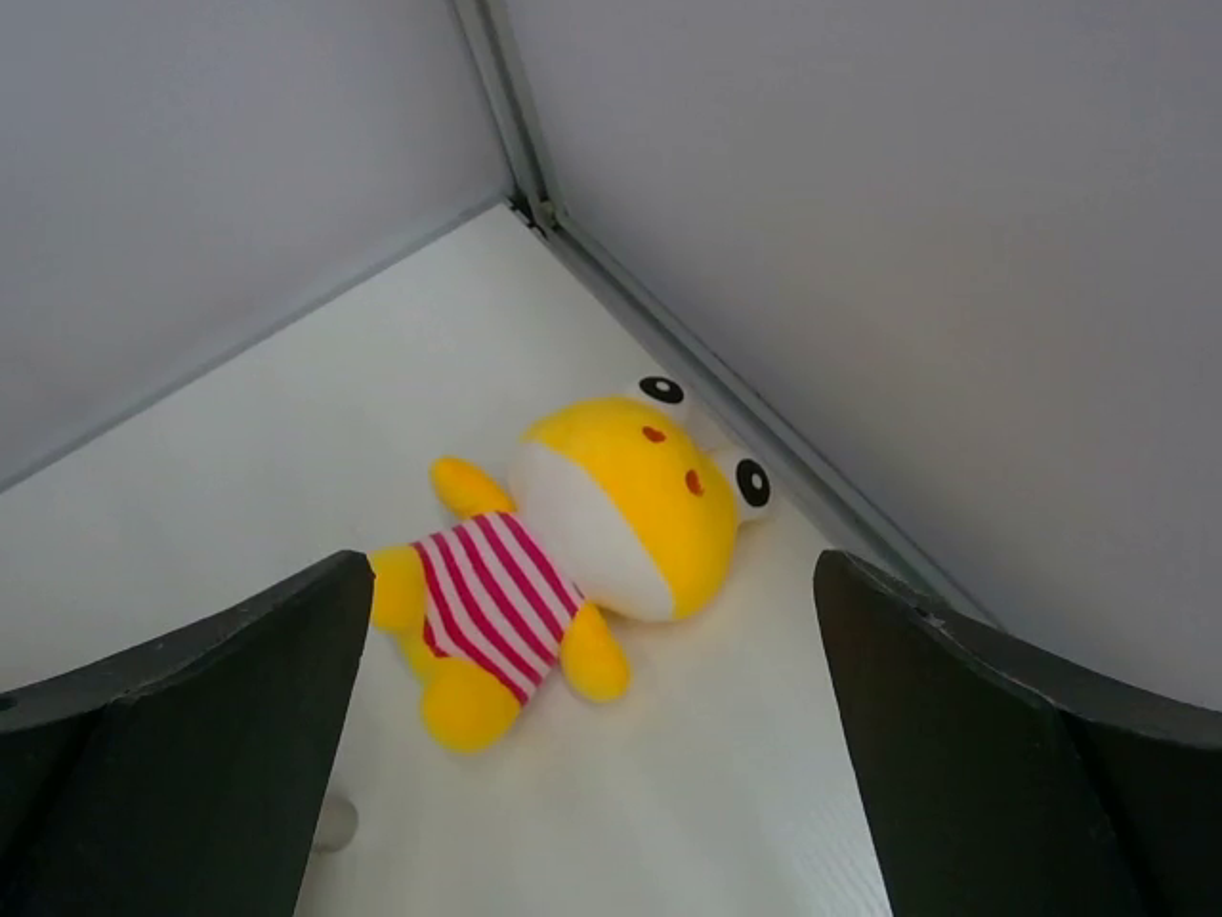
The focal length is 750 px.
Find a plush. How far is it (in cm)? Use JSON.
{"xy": [617, 516], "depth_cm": 32.4}
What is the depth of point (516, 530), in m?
0.351
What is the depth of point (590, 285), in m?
0.543
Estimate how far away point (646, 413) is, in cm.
36.1
